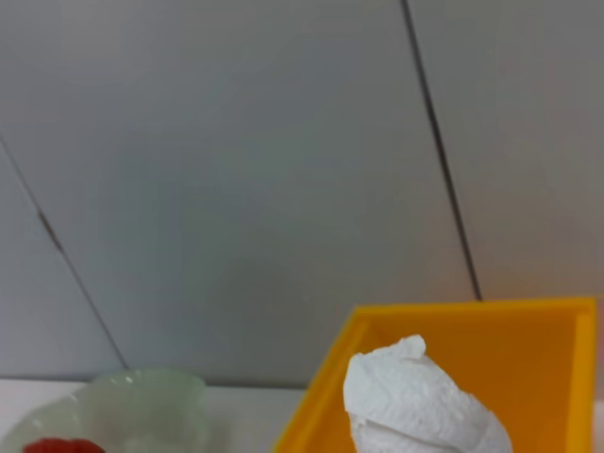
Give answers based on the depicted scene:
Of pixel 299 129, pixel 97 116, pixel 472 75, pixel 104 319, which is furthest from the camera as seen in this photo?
pixel 104 319

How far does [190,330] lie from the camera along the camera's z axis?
55.9 cm

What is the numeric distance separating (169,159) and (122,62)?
7.9 centimetres

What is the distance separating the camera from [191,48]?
0.41 metres

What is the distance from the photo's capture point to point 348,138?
392 mm

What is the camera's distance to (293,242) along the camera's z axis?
17.92 inches

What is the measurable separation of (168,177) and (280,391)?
0.724 ft

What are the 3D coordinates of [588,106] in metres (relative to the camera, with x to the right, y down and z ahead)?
(0.159, -0.069, 0.327)

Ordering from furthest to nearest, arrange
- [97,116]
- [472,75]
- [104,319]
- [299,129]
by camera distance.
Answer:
[104,319] > [97,116] > [299,129] > [472,75]

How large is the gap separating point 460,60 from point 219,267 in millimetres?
266

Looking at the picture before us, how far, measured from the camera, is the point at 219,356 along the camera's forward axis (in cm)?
55.7

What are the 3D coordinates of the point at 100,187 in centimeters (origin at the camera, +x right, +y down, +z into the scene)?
(-18.3, -3.6, 50.8)

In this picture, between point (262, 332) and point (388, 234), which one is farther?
point (262, 332)

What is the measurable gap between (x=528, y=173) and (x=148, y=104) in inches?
11.04

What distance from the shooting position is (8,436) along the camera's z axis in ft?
1.67

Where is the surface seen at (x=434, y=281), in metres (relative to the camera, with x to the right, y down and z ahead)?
(0.093, 0.040, 0.423)

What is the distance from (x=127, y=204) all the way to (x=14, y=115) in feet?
0.41

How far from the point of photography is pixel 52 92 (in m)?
0.47

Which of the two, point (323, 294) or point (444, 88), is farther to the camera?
point (323, 294)

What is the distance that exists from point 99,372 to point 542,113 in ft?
1.79

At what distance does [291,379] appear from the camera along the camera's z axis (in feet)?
1.74

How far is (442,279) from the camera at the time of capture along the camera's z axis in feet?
1.38

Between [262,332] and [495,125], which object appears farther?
[262,332]
